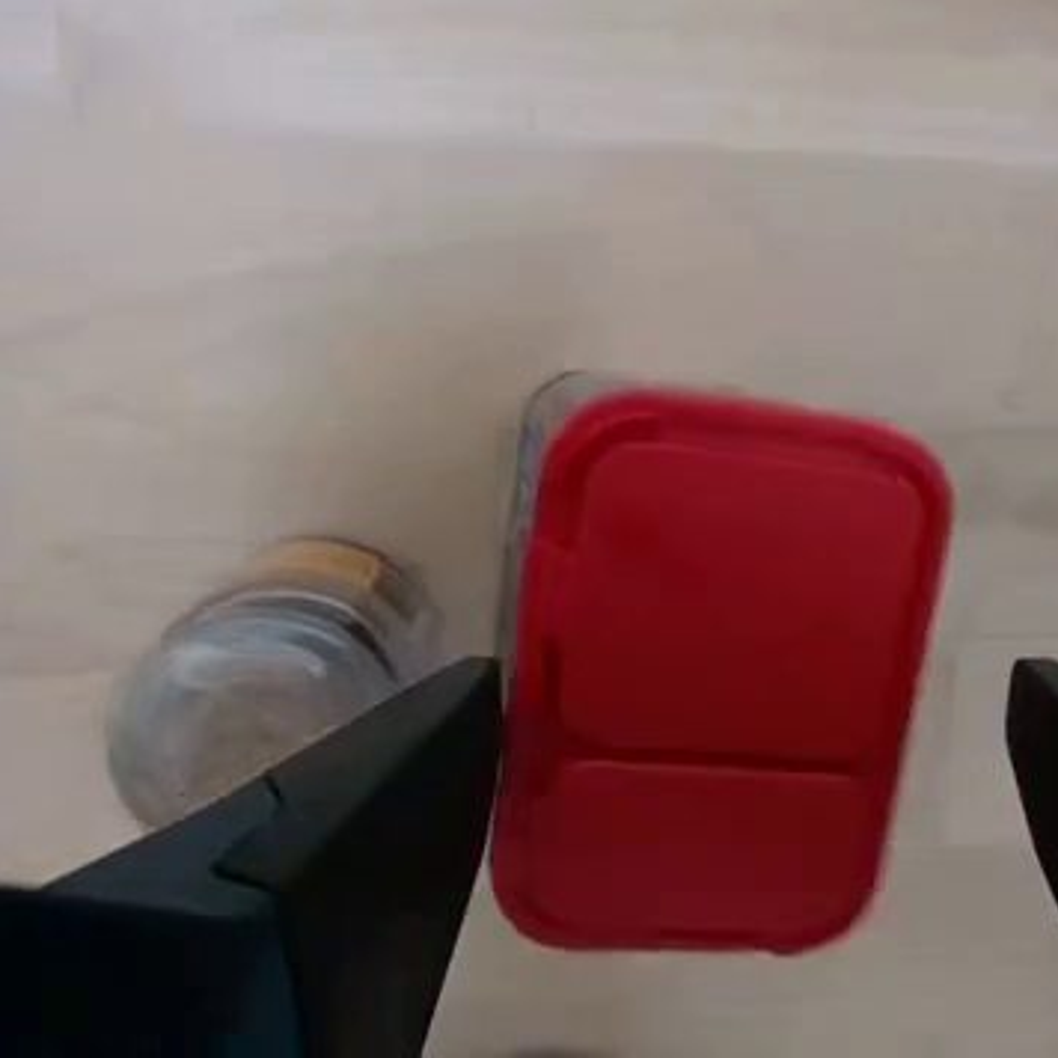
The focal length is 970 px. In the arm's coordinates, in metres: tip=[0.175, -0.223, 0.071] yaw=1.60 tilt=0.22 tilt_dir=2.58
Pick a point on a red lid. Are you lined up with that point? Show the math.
Red lid: at (741, 518)
Spot straight below the gripper: (761, 694)
Offset right in the picture ≈ -0.003 m
Offset up in the picture ≈ 0.021 m
Picture right, in the arm's axes = (cos(yaw), sin(yaw)) = (cos(1.60), sin(1.60)) = (-0.029, 1.000)
Picture up, in the arm's axes = (-sin(yaw), cos(yaw)) = (-1.000, -0.029)
Move = offset right * picture right + offset up * picture up = -0.003 * (-0.029, 1.000) + 0.021 * (-1.000, -0.029) = (-0.021, -0.004) m
Target = tip + move = (0.175, -0.223) + (-0.021, -0.004) = (0.154, -0.227) m
Distance to move = sqrt((-0.021)^2 + (-0.004)^2) = 0.021 m
Lined up (within 0.02 m)? 0.021 >= 0.02, so no
